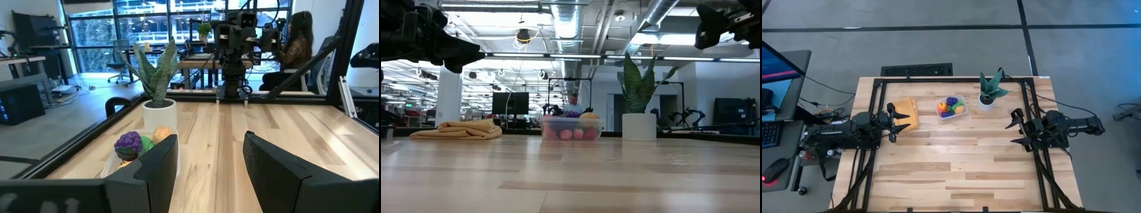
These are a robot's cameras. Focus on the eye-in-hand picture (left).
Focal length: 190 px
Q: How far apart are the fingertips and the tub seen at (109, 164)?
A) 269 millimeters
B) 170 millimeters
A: A
